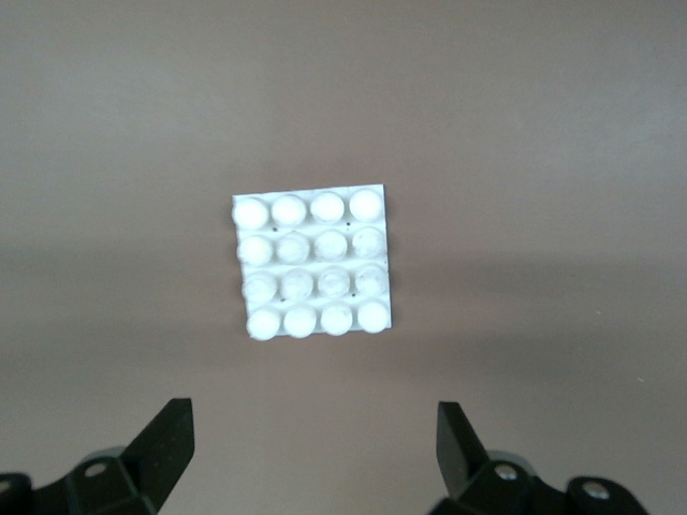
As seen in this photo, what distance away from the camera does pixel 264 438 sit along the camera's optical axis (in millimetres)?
399

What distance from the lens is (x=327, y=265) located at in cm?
36.1

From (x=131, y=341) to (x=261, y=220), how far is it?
173 millimetres

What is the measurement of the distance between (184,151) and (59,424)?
0.293 metres

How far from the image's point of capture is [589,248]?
0.360m

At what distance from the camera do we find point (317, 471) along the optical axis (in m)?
0.404

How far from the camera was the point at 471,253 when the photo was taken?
14.32 inches

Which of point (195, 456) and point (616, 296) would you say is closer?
point (616, 296)

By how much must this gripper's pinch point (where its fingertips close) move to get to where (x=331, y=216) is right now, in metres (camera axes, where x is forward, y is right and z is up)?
(0.176, -0.001, 0.095)

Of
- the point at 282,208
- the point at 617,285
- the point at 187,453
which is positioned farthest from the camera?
the point at 617,285

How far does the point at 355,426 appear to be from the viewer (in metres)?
0.395

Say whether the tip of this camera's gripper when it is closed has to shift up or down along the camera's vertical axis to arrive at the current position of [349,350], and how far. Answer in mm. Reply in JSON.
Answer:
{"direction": "down", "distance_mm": 24}

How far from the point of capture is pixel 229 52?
33.7cm

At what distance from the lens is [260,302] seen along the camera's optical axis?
1.182ft

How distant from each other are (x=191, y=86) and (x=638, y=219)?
0.396m

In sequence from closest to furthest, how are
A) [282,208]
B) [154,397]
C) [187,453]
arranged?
[187,453] < [282,208] < [154,397]

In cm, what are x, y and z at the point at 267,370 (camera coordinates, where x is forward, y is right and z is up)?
(38.7, -7.3, -10.4)

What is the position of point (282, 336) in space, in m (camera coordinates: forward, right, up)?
(0.381, -0.058, -0.071)

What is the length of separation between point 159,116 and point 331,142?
146 mm

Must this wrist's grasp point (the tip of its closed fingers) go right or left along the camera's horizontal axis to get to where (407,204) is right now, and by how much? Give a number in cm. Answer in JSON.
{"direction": "right", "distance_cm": 6.3}

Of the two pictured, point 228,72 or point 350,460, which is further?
point 350,460

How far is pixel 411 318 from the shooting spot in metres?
0.376

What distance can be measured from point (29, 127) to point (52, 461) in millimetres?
319

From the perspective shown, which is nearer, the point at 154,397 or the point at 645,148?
the point at 645,148

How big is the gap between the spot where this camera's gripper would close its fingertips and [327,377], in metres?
0.229

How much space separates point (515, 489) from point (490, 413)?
1.049 ft

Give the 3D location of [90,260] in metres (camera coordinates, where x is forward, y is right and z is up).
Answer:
(0.370, -0.230, -0.001)
